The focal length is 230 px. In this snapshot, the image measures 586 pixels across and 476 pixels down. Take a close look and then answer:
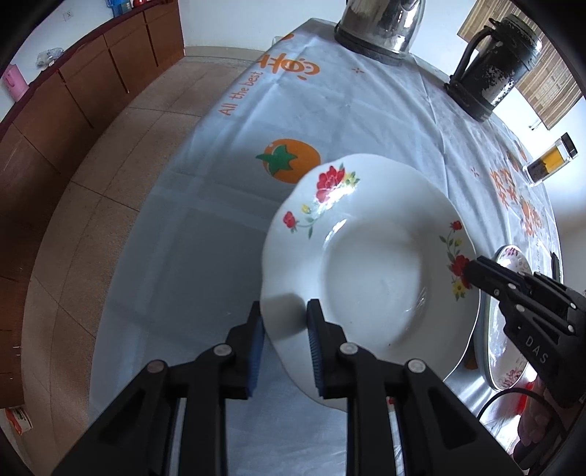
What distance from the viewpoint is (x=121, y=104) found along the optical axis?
1.117 metres

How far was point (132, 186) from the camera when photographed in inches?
40.91

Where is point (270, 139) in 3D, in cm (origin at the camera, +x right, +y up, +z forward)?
(-1.6, 10.9, 20.0)

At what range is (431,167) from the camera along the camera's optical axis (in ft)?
0.733

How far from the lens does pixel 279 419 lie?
13.6cm

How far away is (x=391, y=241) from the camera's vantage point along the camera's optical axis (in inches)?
6.38

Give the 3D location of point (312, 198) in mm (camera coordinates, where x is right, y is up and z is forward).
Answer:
(16, 32, 135)

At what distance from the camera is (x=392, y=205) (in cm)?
16.0

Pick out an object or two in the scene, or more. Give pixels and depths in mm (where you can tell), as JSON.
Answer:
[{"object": "red-flower plate", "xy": [370, 278], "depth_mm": 153}, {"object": "pink-flower plate", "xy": [507, 256]}]

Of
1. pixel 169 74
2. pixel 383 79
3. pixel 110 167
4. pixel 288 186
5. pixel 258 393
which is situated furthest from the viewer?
pixel 169 74

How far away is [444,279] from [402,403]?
0.135 metres

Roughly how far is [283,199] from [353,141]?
11.0 centimetres

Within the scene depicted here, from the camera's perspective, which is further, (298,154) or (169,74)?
(169,74)

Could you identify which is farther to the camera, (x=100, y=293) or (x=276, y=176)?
(x=100, y=293)

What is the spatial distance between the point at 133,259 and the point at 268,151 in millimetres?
154

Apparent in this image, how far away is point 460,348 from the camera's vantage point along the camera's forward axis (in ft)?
0.404

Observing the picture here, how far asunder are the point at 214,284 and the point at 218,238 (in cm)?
3.6

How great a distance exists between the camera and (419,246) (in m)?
0.164
